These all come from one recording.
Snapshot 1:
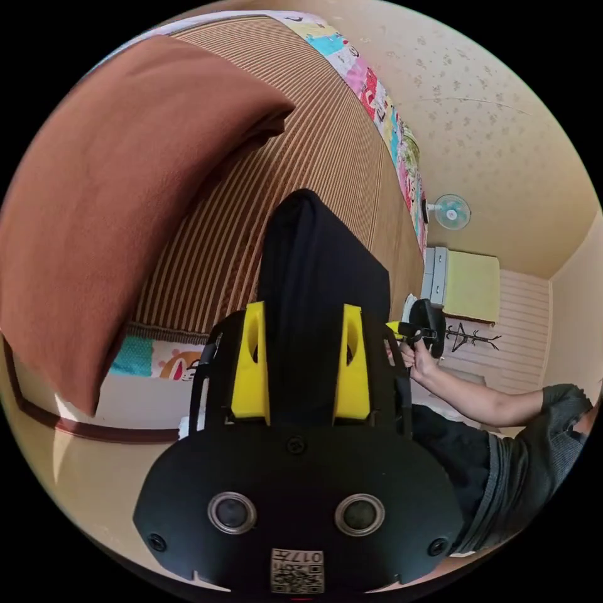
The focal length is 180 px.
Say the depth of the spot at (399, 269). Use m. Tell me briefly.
Estimated at 0.814 m.
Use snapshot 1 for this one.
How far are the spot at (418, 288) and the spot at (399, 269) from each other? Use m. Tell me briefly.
Around 0.796 m, point to point.
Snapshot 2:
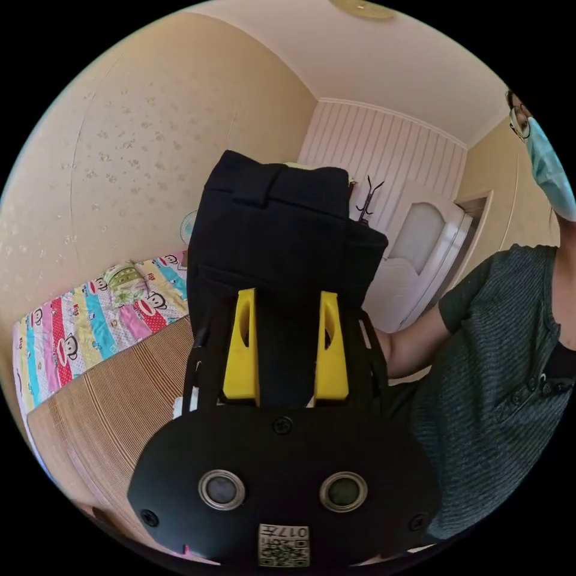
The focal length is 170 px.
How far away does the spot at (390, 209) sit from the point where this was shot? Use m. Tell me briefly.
About 2.051 m from the camera.
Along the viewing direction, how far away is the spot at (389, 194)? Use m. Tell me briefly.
1.944 m or so.
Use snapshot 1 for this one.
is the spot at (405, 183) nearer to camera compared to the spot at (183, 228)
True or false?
false
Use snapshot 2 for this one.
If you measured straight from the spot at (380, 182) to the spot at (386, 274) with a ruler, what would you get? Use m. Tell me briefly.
Best guess: 1.422 m.
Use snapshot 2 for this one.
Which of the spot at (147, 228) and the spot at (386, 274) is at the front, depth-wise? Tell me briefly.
the spot at (147, 228)
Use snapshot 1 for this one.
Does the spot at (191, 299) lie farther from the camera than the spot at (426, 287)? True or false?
false
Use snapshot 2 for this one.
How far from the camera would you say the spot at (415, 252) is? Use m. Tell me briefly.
2.184 m or so.
